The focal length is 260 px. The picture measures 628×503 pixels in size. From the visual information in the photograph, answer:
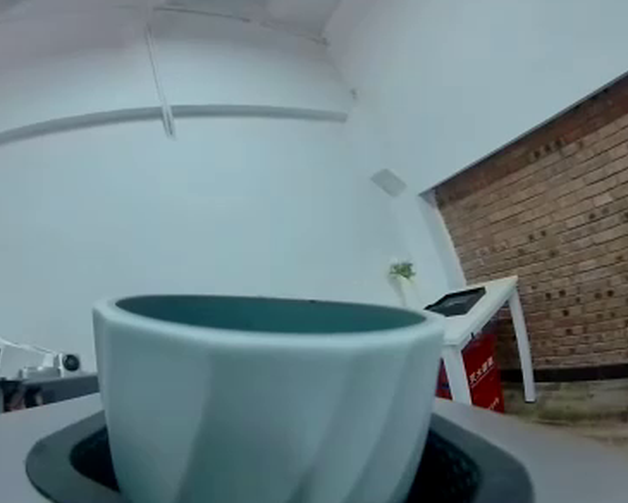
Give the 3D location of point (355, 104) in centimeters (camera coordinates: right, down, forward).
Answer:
(32.7, -107.5, 177.3)

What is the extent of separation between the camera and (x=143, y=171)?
0.969m

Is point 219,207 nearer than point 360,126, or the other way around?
point 219,207

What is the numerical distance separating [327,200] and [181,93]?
0.991 meters

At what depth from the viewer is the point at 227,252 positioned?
1.075m

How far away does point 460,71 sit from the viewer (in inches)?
48.52

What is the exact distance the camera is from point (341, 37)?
5.807ft

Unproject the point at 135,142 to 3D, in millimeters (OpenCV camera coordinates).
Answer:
(-817, -520, 977)

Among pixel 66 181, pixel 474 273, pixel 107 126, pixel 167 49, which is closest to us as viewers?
pixel 66 181

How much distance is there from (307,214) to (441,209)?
98.8 cm

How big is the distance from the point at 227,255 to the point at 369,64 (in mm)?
1704

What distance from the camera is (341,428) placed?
0.056m

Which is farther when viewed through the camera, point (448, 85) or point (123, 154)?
point (448, 85)

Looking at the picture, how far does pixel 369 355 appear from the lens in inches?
2.27

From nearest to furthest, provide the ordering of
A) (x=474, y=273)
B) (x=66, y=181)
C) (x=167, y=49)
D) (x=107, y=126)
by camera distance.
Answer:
1. (x=66, y=181)
2. (x=107, y=126)
3. (x=167, y=49)
4. (x=474, y=273)

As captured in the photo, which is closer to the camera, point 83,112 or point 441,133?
point 83,112

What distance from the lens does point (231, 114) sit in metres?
1.296

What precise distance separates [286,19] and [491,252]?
2246 millimetres

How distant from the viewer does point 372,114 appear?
5.850 ft

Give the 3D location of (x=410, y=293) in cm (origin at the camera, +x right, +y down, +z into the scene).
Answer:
(54.5, 23.5, 144.1)

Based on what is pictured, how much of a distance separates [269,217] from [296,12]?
1.782 m

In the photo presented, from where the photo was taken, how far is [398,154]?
1722 millimetres

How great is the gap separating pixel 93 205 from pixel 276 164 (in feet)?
3.000
